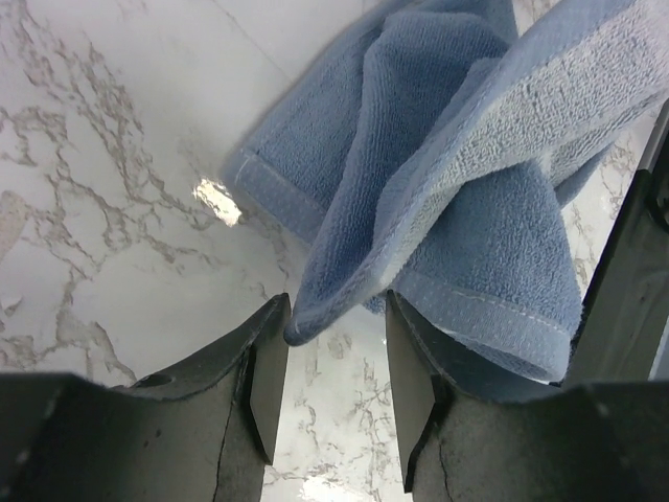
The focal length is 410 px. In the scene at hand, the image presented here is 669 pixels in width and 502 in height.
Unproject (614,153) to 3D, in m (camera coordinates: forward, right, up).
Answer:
(0.326, 0.220, 0.080)

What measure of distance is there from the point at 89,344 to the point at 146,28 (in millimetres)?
114

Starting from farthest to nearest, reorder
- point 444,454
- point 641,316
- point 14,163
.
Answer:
point 641,316 > point 14,163 > point 444,454

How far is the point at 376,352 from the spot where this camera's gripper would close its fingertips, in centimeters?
6.8

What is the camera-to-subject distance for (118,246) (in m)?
0.144

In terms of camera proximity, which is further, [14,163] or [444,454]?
[14,163]

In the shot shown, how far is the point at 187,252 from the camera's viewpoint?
0.157m

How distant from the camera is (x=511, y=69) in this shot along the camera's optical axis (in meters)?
0.126

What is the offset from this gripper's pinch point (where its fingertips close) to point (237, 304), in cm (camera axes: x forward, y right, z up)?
(1.8, -4.0, -0.3)

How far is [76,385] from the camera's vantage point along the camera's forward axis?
0.116 ft

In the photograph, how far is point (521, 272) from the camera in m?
0.141

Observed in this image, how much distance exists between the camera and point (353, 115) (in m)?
0.172

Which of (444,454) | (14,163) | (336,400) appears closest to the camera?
(444,454)

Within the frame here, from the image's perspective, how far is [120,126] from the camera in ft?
0.470

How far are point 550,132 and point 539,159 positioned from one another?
0.011m

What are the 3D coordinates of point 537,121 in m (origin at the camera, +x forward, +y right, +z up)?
(0.136, 0.066, 0.044)

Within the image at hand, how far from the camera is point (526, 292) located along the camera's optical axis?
0.140 m

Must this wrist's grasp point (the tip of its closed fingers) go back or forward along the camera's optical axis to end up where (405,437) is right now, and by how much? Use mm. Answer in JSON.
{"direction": "back", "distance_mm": 43}

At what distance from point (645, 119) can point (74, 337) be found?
0.441m

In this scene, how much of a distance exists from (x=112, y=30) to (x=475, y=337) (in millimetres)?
165

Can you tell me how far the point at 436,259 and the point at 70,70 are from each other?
141mm

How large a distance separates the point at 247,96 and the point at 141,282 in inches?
3.32

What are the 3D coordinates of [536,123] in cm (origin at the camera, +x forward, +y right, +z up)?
(13.6, 6.6, 4.3)

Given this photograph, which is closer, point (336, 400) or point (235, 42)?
point (235, 42)

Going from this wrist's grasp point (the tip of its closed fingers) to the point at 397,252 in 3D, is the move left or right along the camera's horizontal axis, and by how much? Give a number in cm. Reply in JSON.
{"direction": "right", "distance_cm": 2.0}

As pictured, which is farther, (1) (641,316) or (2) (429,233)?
(1) (641,316)

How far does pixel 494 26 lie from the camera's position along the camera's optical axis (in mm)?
182
